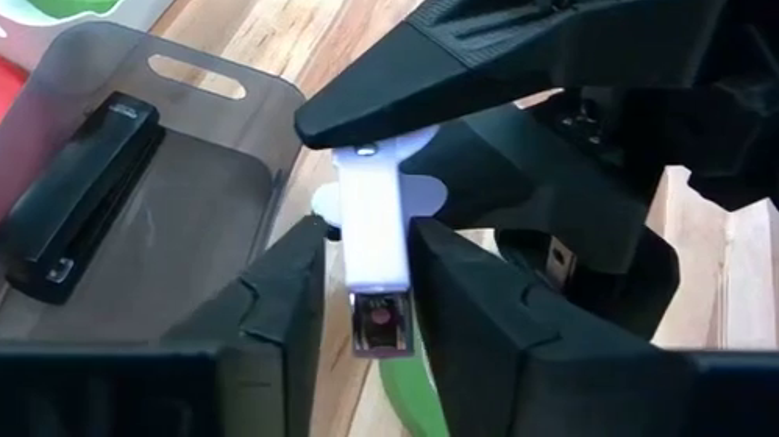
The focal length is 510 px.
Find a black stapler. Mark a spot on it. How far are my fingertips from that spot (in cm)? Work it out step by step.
Where the fingertips would meet: at (367, 248), depth: about 11.0 cm
Black stapler: at (52, 231), depth: about 24.2 cm
Ahead = object depth - fingertip depth = 24.2 - 11.0 = 13.2 cm
Right of the fingertips: about -13.9 cm
Down from the fingertips: about 1.5 cm
Total distance = sqrt(ahead^2 + right^2 + down^2) = sqrt(13.2^2 + (-13.9)^2 + 1.5^2) = 19.2 cm
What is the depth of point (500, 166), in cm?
13.0
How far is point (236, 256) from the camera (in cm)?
31.0
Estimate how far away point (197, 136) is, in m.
0.339
